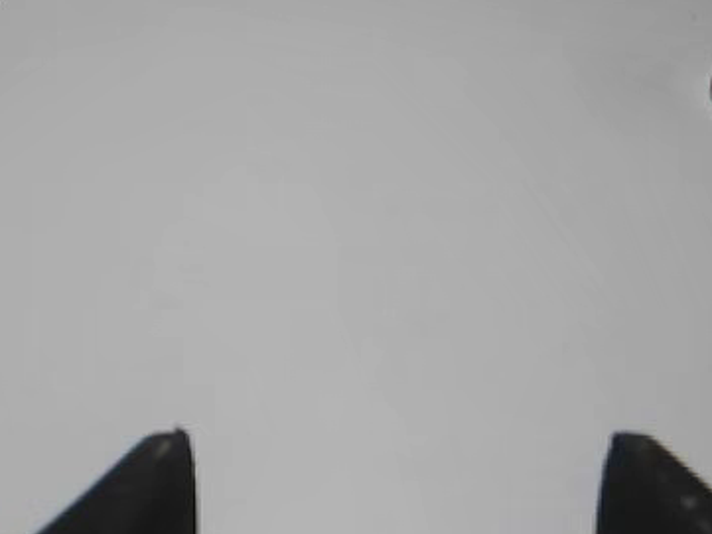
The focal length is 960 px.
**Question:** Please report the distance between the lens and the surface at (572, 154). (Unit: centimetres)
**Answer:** Around 51.5 centimetres.

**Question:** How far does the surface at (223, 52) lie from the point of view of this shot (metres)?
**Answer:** Around 0.574 metres.

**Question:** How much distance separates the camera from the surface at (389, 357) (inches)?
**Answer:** Somewhere near 16.8 inches.

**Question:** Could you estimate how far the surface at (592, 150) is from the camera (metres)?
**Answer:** Its depth is about 0.517 metres.

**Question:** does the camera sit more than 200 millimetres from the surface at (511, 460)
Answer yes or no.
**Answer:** Yes

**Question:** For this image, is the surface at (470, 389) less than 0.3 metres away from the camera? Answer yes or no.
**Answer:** No

